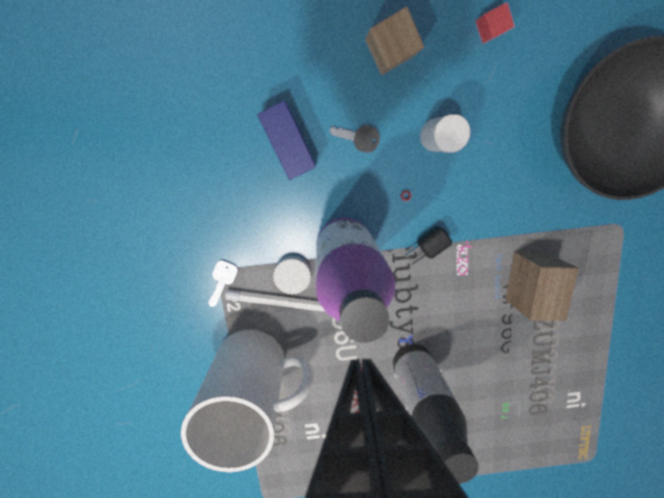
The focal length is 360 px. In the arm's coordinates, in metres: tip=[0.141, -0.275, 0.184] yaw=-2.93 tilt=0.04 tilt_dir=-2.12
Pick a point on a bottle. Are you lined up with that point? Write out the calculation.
Bottle: pixel (353, 279)
Going straight down, the gripper lands at: (340, 272)
Gap right in the picture ≈ 0.007 m
Gap up in the picture ≈ -0.001 m
Picture right, in the arm's axes = (cos(yaw), sin(yaw)) = (cos(-2.93), sin(-2.93)) = (-0.978, -0.210)
Picture up, in the arm's axes = (-sin(yaw), cos(yaw)) = (0.210, -0.978)
Move = gap right · picture right + gap up · picture up = 0.007 · (-0.978, -0.210) + (-0.001) · (0.210, -0.978) = (-0.007, 0.000) m
New position = tip + move = (0.141, -0.275) + (-0.007, 0.000) = (0.134, -0.275) m
Length of the move = √((-0.007)² + 0.000²) = 0.007 m
Lined up (within 0.02 m)? 0.007 < 0.02, so yes
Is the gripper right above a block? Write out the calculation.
Block: pixel (286, 140)
Going straight down, the gripper lands at: (340, 272)
Gap right in the picture ≈ -0.038 m
Gap up in the picture ≈ 0.089 m
Picture right, in the arm's axes = (cos(yaw), sin(yaw)) = (cos(-2.93), sin(-2.93)) = (-0.978, -0.210)
Picture up, in the arm's axes = (-sin(yaw), cos(yaw)) = (0.210, -0.978)
Move = gap right · picture right + gap up · picture up = -0.038 · (-0.978, -0.210) + 0.089 · (0.210, -0.978) = (0.056, -0.079) m
New position = tip + move = (0.141, -0.275) + (0.056, -0.079) = (0.197, -0.354) m
Length of the move = √(0.056² + (-0.079)²) = 0.097 m
Lined up (within 0.02 m)? 0.097 ≥ 0.02, so no
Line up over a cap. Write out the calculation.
Cap: pixel (292, 274)
Going straight down, the gripper lands at: (340, 272)
Gap right in the picture ≈ -0.044 m
Gap up in the picture ≈ -0.044 m
Picture right, in the arm's axes = (cos(yaw), sin(yaw)) = (cos(-2.93), sin(-2.93)) = (-0.978, -0.210)
Picture up, in the arm's axes = (-sin(yaw), cos(yaw)) = (0.210, -0.978)
Move = gap right · picture right + gap up · picture up = -0.044 · (-0.978, -0.210) + (-0.044) · (0.210, -0.978) = (0.034, 0.052) m
New position = tip + move = (0.141, -0.275) + (0.034, 0.052) = (0.175, -0.223) m
Length of the move = √(0.034² + 0.052²) = 0.062 m
Lined up before the move (within 0.02 m)? 0.062 ≥ 0.02, so no
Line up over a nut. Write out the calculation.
Nut: pixel (408, 197)
Going straight down, the gripper lands at: (340, 272)
Gap right in the picture ≈ 0.078 m
Gap up in the picture ≈ 0.029 m
Picture right, in the arm's axes = (cos(yaw), sin(yaw)) = (cos(-2.93), sin(-2.93)) = (-0.978, -0.210)
Picture up, in the arm's axes = (-sin(yaw), cos(yaw)) = (0.210, -0.978)
Move = gap right · picture right + gap up · picture up = 0.078 · (-0.978, -0.210) + 0.029 · (0.210, -0.978) = (-0.070, -0.045) m
New position = tip + move = (0.141, -0.275) + (-0.070, -0.045) = (0.071, -0.320) m
Length of the move = √((-0.070)² + (-0.045)²) = 0.083 m
Lined up before the move (within 0.02 m)? 0.083 ≥ 0.02, so no
